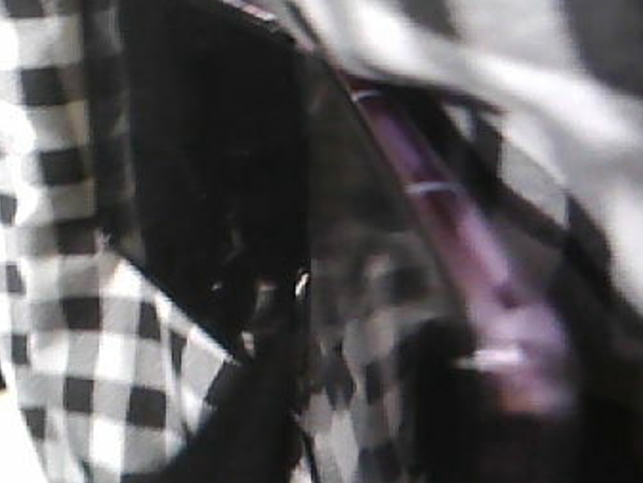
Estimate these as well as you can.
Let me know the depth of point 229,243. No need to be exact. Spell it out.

Seventeen centimetres

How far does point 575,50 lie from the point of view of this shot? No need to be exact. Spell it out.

Seven centimetres

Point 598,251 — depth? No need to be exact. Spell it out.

Nine centimetres

